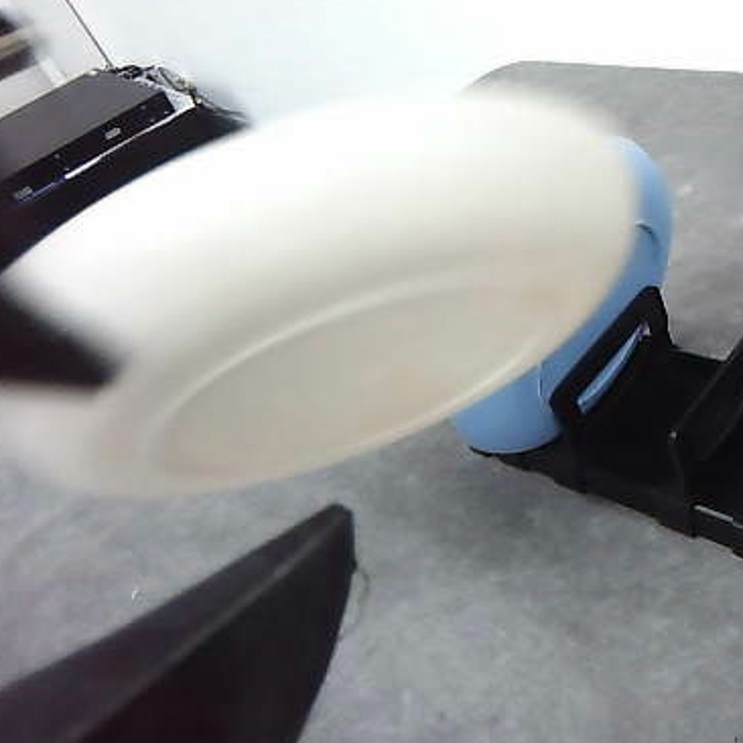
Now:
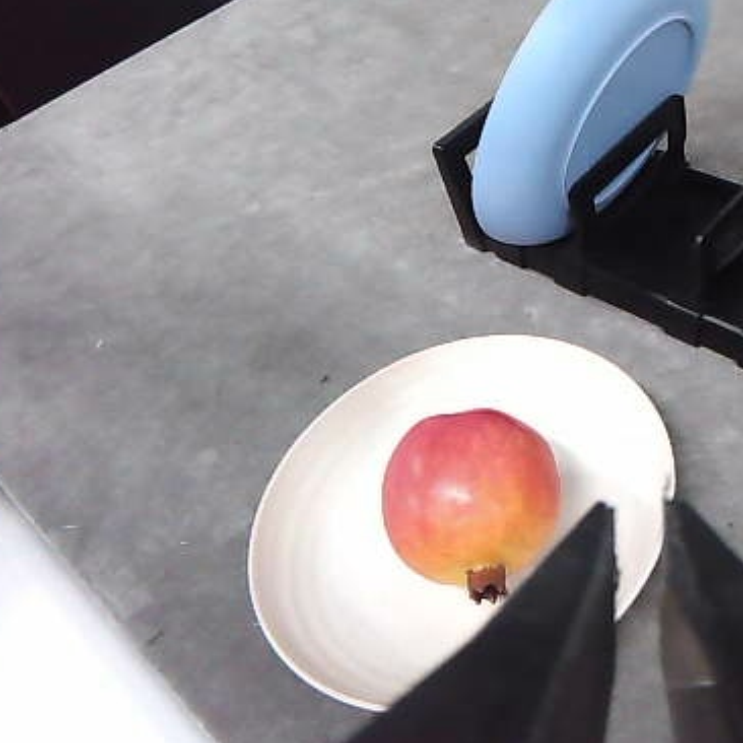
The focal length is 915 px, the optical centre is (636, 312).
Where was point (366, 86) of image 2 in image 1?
hidden
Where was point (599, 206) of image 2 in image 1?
[586, 404]
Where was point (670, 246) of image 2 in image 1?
[663, 433]
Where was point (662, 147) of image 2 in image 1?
[647, 333]
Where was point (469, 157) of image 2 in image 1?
hidden
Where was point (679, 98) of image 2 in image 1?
[653, 289]
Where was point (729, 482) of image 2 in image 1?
[733, 687]
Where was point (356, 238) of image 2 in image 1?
[369, 457]
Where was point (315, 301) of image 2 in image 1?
hidden
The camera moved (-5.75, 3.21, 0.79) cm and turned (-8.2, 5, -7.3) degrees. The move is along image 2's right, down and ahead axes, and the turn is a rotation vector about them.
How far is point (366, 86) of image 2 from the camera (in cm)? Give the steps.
Match in image 1: hidden, so can't triangulate
Depth by eye ≈ 74.7 cm
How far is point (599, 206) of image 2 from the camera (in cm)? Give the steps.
Match in image 1: (586, 404)
Lens distortion: small
Corrected for the turn = (586, 404) rotated by (8.2, -5, 7.3) degrees = (503, 261)
Parallax in x = 503 - 599 = -96 px
Pixels from centre = 503 - 636 = -133 px
Depth = (focal length × move right - pixels from centre × move ahead) / parallax = (915 × (-5.75) - (-133) × 0.79) / (-96) = (-5261.25 - (-105.07)) / (-96) = -5156.18 / (-96) = 53.7 cm
